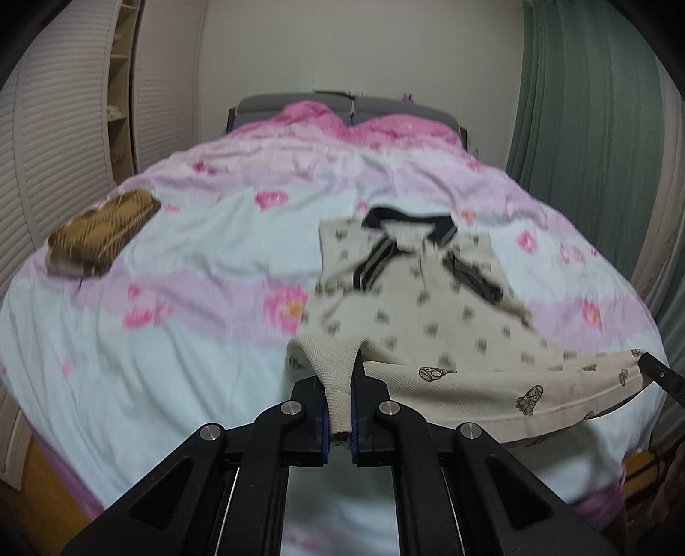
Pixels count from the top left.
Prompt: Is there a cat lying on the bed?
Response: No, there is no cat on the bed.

Prompt: depth from camera for the bed at (x=193, y=265)
Give it in cm. Tell me briefly.
Response: Depth: 34.2 centimeters.

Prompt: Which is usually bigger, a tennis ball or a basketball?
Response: A basketball

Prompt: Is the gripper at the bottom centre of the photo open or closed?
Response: Nearly closed, pinching fabric

Prompt: What's the distance from my viewpoint to the small cream polo shirt at (x=433, y=308) in cm? Tell me briefly.
Response: It's roughly 32.9 centimeters from the lens.

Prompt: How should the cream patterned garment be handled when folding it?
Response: Gently, keeping the fabric flat and smooth

Prompt: How do the point at (x=447, y=286) and the point at (x=177, y=113) compare, which is closer to the camera? Tell me briefly.
Response: The point at (x=447, y=286) is closer to the camera.

Prompt: nearer the camera? the point at (x=555, y=324) or the point at (x=496, y=115)
Tell me briefly.
Response: The point at (x=555, y=324) is closer.

